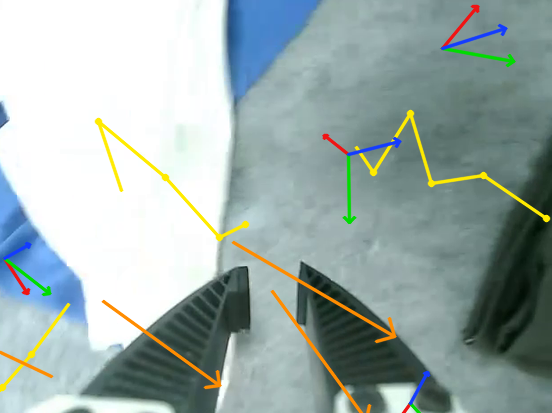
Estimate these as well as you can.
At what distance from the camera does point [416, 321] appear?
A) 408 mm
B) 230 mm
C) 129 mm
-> B
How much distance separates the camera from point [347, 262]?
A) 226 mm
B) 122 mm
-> A
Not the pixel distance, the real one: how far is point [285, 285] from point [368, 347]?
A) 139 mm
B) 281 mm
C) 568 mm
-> A
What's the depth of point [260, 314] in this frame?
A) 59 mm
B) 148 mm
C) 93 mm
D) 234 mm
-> D
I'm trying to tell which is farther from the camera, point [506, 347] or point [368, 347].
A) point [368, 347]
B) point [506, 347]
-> B
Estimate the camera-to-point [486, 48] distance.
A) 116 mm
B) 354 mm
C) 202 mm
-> C
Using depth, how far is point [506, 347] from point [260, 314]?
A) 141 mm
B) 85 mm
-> A
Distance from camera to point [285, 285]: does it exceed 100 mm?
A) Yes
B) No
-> A
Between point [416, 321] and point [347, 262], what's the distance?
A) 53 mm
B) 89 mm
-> A
